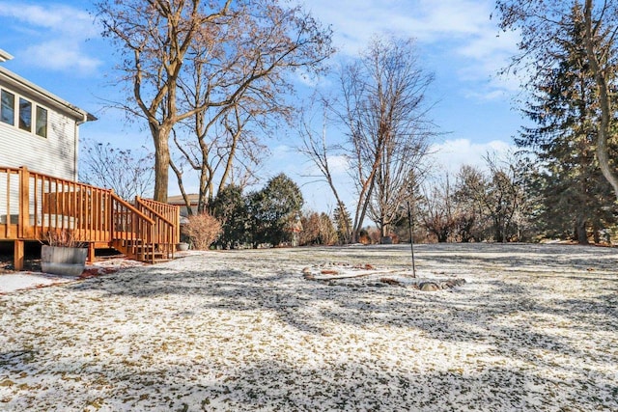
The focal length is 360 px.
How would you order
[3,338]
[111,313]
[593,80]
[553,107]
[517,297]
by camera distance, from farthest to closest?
[553,107] → [593,80] → [517,297] → [111,313] → [3,338]

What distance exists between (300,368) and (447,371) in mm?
1135

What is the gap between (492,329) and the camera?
375 cm

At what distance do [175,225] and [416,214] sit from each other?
690 inches

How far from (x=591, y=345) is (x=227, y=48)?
1389cm

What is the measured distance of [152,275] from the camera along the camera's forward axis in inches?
229

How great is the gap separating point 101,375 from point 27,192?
435 centimetres

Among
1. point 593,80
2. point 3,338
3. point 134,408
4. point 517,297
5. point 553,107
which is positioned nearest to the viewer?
point 134,408

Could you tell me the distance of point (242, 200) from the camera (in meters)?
18.0

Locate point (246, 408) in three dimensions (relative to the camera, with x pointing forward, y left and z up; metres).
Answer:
(2.24, 0.38, -1.24)

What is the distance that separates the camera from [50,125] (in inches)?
478

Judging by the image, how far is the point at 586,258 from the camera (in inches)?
368

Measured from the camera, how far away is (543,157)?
19703 mm

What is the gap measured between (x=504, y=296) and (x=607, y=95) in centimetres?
791

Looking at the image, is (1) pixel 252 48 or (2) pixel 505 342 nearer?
(2) pixel 505 342

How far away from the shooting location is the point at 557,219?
19500 mm

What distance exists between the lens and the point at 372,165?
1669cm

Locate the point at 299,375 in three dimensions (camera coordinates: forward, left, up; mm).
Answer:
(2648, 67, -1236)

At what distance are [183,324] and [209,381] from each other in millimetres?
1142

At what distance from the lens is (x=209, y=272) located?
6145 mm

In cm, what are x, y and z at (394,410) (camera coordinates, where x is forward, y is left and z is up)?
(228, -54, -128)

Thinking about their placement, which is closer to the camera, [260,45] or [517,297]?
[517,297]

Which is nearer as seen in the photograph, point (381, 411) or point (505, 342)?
point (381, 411)
